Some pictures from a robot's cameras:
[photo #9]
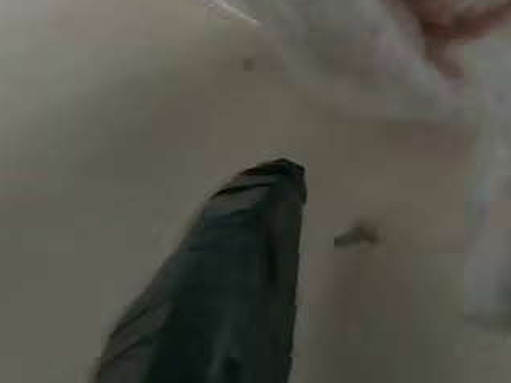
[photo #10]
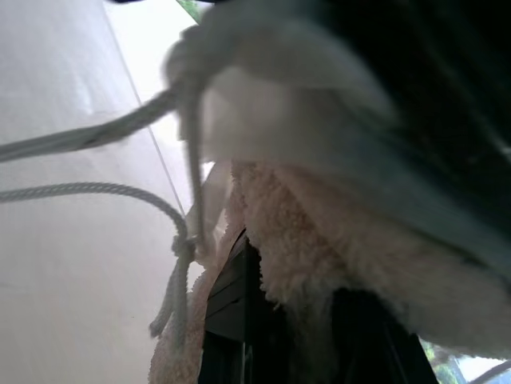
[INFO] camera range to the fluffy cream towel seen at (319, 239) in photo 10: 0.059 metres
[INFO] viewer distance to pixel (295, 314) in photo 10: 0.057 metres
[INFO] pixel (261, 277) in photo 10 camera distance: 0.061 metres
